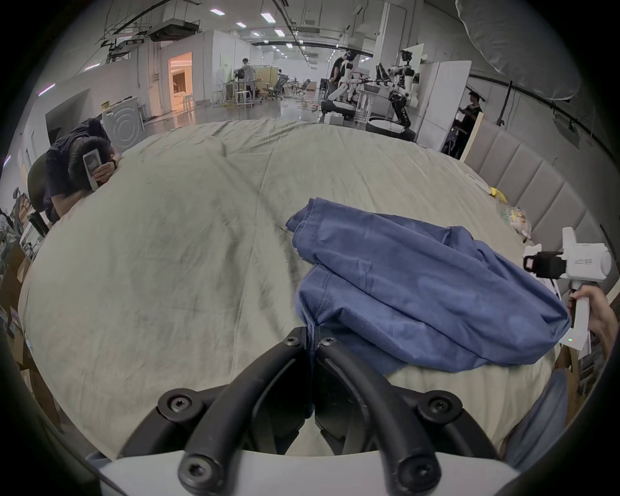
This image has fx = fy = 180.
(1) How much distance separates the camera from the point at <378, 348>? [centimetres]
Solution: 15.8 centimetres or so.
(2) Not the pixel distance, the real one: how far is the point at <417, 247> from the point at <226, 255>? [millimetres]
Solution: My estimate is 246 millimetres.
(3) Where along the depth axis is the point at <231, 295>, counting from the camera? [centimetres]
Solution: 18.7 centimetres or so.
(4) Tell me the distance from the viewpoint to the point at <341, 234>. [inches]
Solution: The depth is 9.3 inches.
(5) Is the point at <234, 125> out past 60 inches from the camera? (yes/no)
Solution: No.
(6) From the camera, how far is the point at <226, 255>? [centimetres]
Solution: That's 21.9 centimetres.
